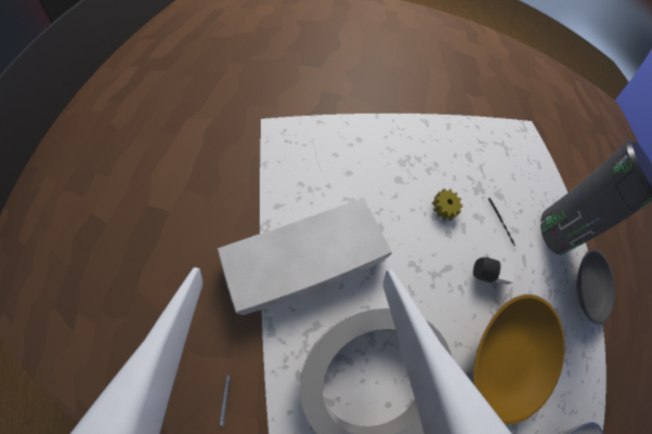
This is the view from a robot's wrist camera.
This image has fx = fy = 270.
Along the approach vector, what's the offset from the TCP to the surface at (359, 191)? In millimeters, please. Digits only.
97
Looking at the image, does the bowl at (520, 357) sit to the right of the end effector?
Yes.
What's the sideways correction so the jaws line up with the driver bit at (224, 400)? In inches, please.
1.9 left
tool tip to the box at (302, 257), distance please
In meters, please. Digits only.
0.036
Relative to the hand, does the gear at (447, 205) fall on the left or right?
right
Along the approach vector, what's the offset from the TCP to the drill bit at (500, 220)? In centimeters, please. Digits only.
6.5
